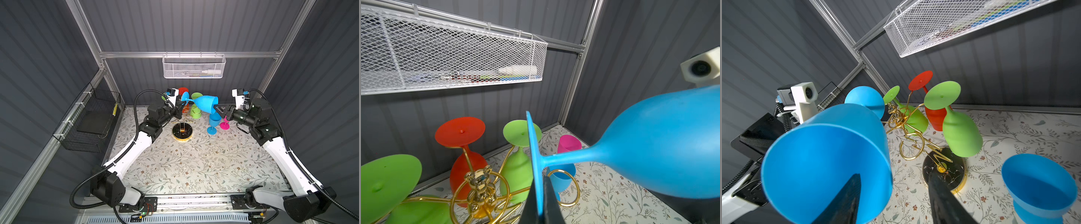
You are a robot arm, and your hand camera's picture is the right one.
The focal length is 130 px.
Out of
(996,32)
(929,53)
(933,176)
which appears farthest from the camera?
(929,53)

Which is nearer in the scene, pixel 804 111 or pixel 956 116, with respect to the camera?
pixel 804 111

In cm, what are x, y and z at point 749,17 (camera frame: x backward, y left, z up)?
(-51.5, 59.7, 35.5)

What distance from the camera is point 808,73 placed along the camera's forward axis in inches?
25.68

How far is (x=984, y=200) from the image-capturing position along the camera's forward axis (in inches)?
13.64

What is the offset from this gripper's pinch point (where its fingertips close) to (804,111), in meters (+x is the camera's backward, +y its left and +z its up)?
(-0.128, 0.158, 0.047)

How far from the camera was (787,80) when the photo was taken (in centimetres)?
60.1

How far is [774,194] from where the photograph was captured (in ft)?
0.267

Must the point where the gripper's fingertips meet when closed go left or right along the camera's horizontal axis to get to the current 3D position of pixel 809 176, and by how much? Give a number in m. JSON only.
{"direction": "left", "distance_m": 0.071}

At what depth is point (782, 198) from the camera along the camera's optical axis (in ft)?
0.279

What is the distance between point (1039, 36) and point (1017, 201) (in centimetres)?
36.2

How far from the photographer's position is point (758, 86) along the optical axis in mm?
543

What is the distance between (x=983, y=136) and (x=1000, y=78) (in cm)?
19.9

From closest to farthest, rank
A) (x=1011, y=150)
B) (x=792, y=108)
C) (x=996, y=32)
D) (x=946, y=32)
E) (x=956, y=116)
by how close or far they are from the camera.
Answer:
(x=792, y=108) < (x=956, y=116) < (x=946, y=32) < (x=996, y=32) < (x=1011, y=150)

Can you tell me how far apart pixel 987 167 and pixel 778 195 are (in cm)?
49.3

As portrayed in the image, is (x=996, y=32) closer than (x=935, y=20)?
No

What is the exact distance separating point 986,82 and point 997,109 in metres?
0.109

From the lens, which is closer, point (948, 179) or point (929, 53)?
point (948, 179)

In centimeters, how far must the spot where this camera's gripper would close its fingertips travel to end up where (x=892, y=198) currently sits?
50.8

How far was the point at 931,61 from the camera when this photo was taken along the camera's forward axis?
1.795 feet

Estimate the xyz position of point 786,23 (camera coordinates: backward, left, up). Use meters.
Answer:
(-0.586, 0.507, 0.378)

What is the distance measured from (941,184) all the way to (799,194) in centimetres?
10.5

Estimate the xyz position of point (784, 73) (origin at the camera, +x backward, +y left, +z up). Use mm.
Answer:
(-592, 520, 160)

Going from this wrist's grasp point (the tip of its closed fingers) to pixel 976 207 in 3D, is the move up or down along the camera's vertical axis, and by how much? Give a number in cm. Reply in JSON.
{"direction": "down", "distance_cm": 20.6}

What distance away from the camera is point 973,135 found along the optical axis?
282mm

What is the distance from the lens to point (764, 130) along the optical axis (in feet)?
0.729

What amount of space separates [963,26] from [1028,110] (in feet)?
1.233
